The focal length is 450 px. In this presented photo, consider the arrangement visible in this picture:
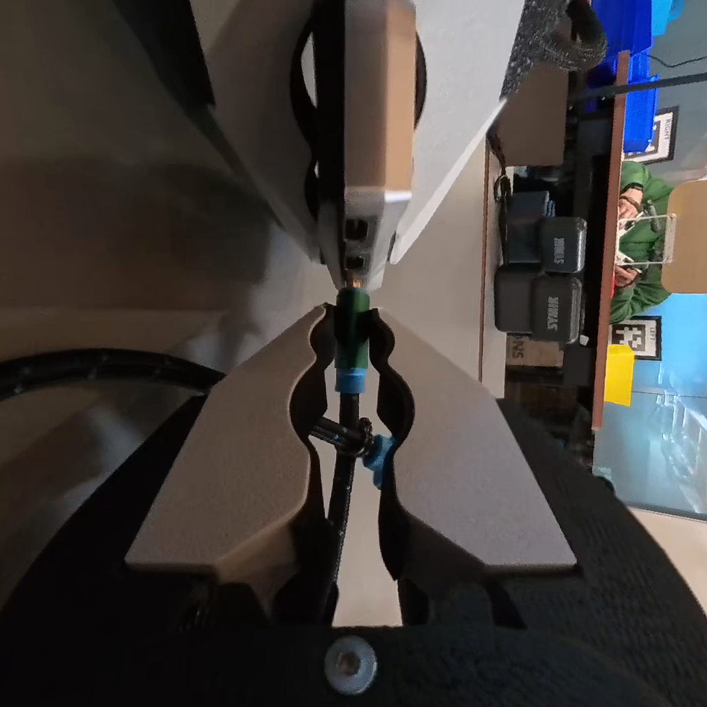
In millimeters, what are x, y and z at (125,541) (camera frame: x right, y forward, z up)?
(-34, 68, -28)

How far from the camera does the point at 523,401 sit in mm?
4023

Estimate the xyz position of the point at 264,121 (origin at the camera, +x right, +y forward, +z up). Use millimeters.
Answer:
(-21, 106, 55)

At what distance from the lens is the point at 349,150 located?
78mm

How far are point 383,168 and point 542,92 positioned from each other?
1.772 feet

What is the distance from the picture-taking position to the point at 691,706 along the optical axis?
0.164 feet

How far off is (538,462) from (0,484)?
0.10 meters

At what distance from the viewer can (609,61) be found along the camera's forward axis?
1490 millimetres

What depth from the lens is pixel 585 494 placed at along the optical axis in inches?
2.93

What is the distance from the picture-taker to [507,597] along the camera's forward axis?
2.40 inches

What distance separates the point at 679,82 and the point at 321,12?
1.65 m

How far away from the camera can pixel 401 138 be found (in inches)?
3.17

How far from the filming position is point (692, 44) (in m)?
3.03

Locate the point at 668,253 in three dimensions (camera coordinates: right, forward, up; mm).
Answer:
(1003, 1431, 321)

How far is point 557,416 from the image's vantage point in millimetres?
3909
